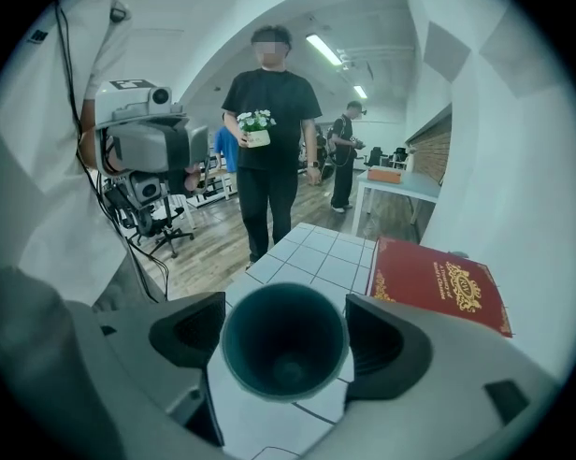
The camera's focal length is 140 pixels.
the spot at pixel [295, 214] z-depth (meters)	2.4
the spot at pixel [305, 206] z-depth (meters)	2.6
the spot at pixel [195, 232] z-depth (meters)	1.9
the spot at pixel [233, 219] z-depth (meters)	2.2
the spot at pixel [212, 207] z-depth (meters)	2.8
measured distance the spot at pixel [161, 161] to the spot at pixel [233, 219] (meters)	2.3
